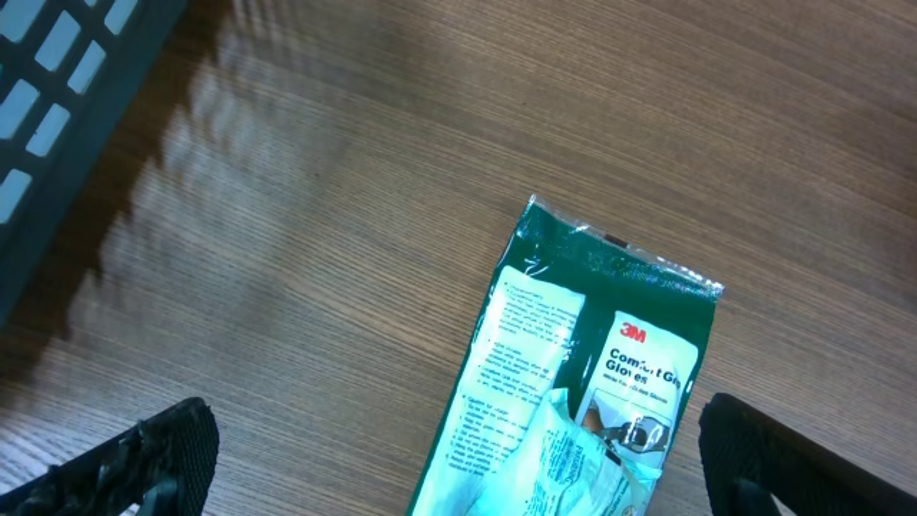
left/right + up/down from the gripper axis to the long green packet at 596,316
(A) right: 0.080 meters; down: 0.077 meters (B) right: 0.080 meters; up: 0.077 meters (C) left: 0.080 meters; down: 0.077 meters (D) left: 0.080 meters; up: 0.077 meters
(A) right: 0.080 meters; down: 0.077 meters
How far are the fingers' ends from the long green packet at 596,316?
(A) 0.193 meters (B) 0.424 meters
(A) 0.193 meters
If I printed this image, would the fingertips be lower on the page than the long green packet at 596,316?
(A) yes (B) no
(A) yes
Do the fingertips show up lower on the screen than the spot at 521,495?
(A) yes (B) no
(B) no
